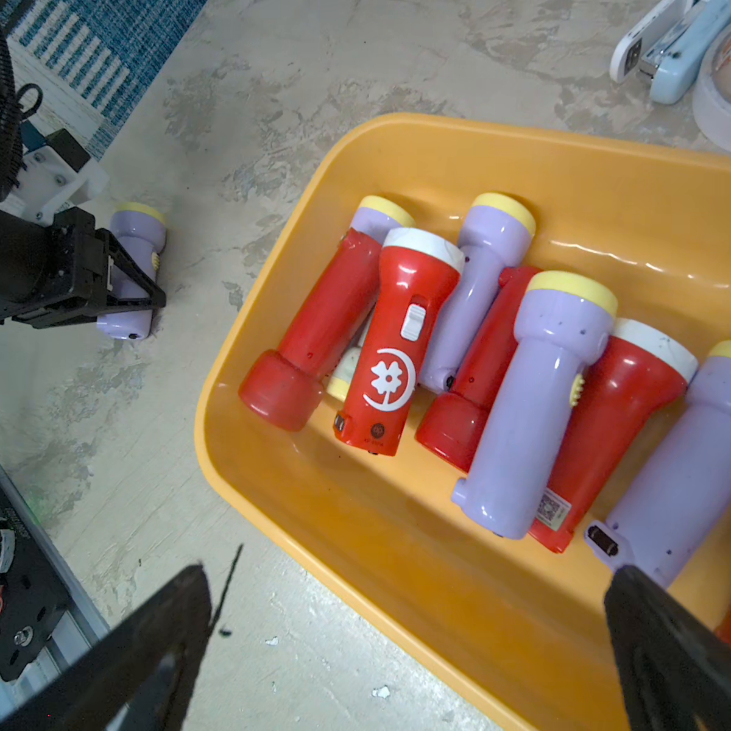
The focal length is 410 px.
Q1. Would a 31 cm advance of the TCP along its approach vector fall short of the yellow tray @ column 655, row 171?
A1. no

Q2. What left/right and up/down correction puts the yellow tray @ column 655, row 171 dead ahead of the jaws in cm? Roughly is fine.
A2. right 12, up 8

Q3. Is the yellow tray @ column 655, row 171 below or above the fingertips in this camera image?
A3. above

